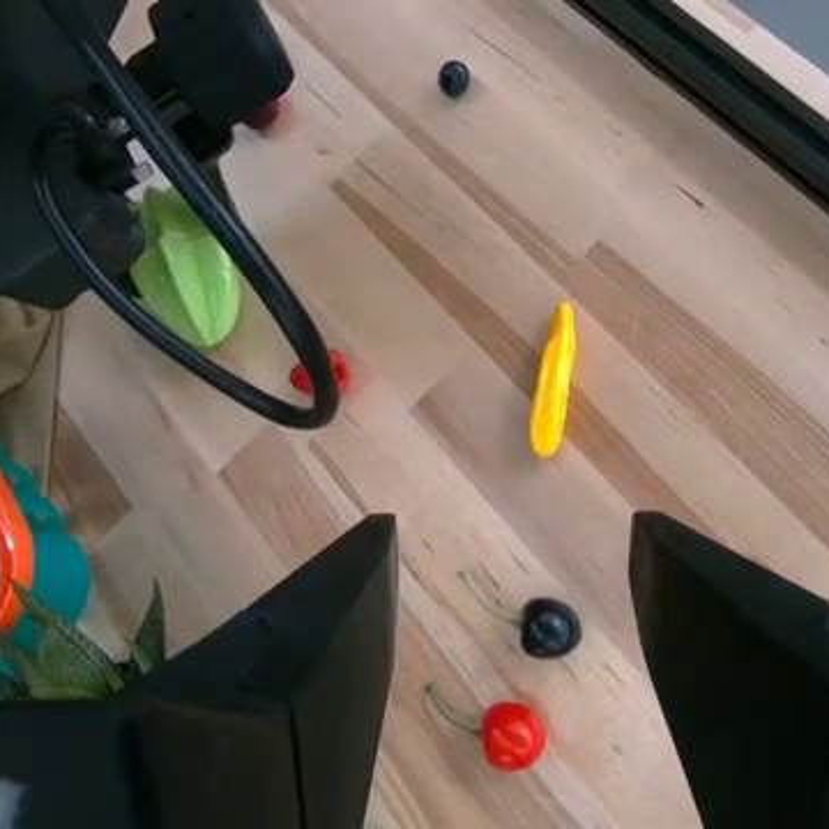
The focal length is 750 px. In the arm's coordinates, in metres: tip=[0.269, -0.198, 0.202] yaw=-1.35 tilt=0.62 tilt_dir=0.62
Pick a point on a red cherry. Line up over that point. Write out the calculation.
Red cherry: pixel (512, 721)
Spot straight below the gripper: (614, 559)
Gap right in the picture ~ -0.042 m
Gap up in the picture ~ -0.063 m
Picture right, in the arm's axes = (cos(yaw), sin(yaw)) = (cos(-1.35), sin(-1.35)) = (0.219, -0.976)
Picture up, in the arm's axes = (-sin(yaw), cos(yaw)) = (0.976, 0.219)
Move = gap right * picture right + gap up * picture up = -0.042 * (0.219, -0.976) + (-0.063) * (0.976, 0.219) = (-0.071, 0.027) m
Goal = tip + move = (0.269, -0.198) + (-0.071, 0.027) = (0.198, -0.171) m
Length of the move = sqrt((-0.071)**2 + 0.027**2) = 0.076 m
Lined up to begin with (within 0.02 m)? 0.076 >= 0.02, so no
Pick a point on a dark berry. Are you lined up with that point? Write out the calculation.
Dark berry: pixel (546, 618)
Spot straight below the gripper: (614, 559)
Gap right in the picture ~ -0.026 m
Gap up in the picture ~ -0.023 m
Picture right, in the arm's axes = (cos(yaw), sin(yaw)) = (cos(-1.35), sin(-1.35)) = (0.219, -0.976)
Picture up, in the arm's axes = (-sin(yaw), cos(yaw)) = (0.976, 0.219)
Move = gap right * picture right + gap up * picture up = -0.026 * (0.219, -0.976) + (-0.023) * (0.976, 0.219) = (-0.028, 0.020) m
Goal = tip + move = (0.269, -0.198) + (-0.028, 0.020) = (0.241, -0.178) m
Length of the move = sqrt((-0.028)**2 + 0.020**2) = 0.034 m
Lined up (within 0.02 m)? 0.034 >= 0.02, so no
